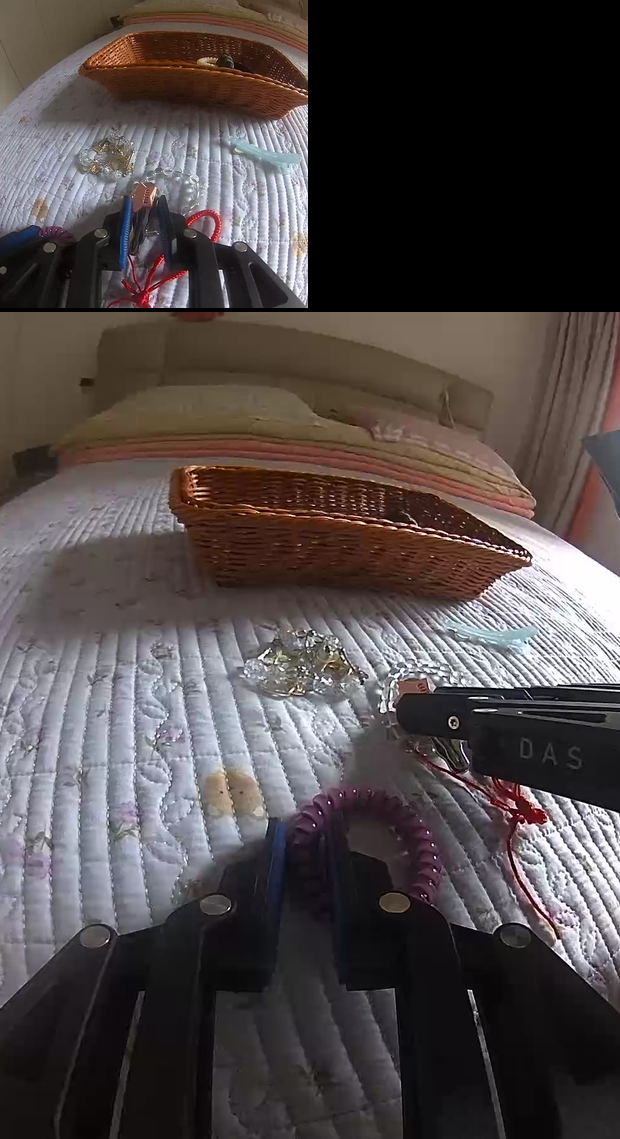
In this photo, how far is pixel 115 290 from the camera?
8.4 cm

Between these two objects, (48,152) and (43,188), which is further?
(48,152)

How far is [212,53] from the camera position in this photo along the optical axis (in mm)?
249

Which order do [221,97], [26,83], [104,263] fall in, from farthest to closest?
[26,83] > [221,97] > [104,263]

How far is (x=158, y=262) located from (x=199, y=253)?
46 mm

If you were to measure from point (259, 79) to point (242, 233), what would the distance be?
0.13 metres

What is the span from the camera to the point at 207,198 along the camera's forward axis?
123 millimetres

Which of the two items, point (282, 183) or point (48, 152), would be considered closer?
point (282, 183)

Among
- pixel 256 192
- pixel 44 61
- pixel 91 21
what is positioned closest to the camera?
pixel 256 192

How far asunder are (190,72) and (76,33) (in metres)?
1.68

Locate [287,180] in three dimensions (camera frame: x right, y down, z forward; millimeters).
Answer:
(128, 23, 121)

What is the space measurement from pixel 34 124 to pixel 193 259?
28.1 centimetres

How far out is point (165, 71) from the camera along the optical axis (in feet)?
0.46

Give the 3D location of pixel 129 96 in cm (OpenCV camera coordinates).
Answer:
(-3.0, -7.4, 20.6)

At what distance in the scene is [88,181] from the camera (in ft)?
0.47

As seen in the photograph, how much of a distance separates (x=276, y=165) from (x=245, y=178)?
42 mm

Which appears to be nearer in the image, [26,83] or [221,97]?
[221,97]

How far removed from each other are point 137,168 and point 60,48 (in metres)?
1.51

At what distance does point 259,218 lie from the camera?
0.344 feet

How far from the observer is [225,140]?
0.515ft

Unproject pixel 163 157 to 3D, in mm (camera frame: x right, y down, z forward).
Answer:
(9, 3, 152)

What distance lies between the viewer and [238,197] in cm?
11.9

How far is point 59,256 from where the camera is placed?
5.7 cm
